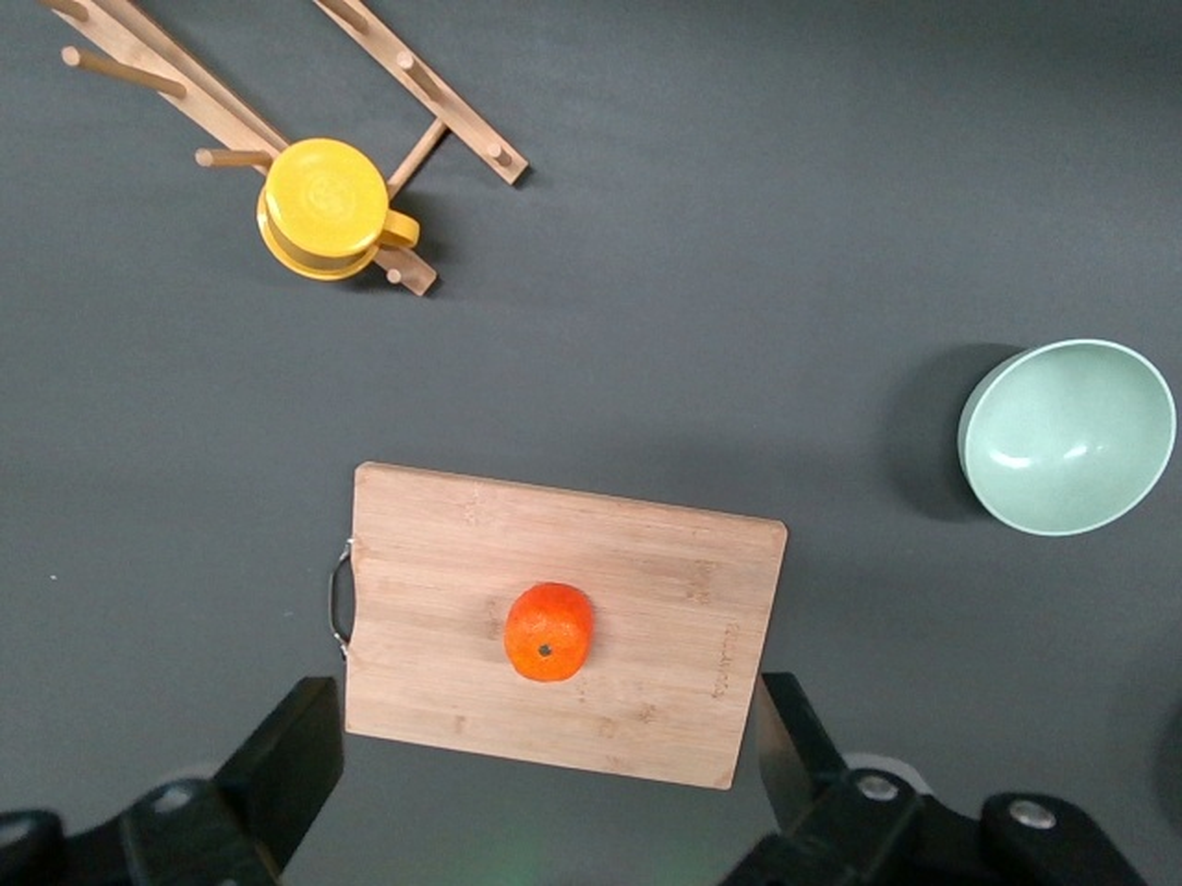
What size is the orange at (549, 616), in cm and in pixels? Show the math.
Actual size ≈ 7.1 cm
Opposite edges: (549, 582), (549, 680)
Size in pixels = 680 - 582 = 98 px
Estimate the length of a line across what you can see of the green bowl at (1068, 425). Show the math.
Actual size ≈ 12.8 cm
Opposite edges: (1041, 348), (1095, 527)
Size in pixels = sqrt((1095 - 1041)^2 + (527 - 348)^2) = 187 px
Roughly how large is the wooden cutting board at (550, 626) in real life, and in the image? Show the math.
Actual size ≈ 32.4 cm
Opposite edges: (356, 598), (760, 657)
Size in pixels = sqrt((760 - 356)^2 + (657 - 598)^2) = 408 px
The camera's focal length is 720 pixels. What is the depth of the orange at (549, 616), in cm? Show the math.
Depth = focal length * actual size / size in pixels = 720 * 7.1 / 98 = 52.2 cm
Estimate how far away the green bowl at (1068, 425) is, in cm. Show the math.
Depth = focal length * actual size / size in pixels = 720 * 12.8 / 187 = 49.3 cm
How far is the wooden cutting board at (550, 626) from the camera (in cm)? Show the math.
Depth = focal length * actual size / size in pixels = 720 * 32.4 / 408 = 57.2 cm
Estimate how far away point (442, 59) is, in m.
0.480
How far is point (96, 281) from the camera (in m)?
0.528
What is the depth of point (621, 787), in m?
0.614
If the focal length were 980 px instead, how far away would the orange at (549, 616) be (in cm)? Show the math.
Depth = focal length * actual size / size in pixels = 980 * 7.1 / 98 = 71.0 cm
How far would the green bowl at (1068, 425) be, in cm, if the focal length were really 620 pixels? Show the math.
Depth = focal length * actual size / size in pixels = 620 * 12.8 / 187 = 42.4 cm
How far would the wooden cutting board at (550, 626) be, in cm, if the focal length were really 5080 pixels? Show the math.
Depth = focal length * actual size / size in pixels = 5080 * 32.4 / 408 = 403.4 cm
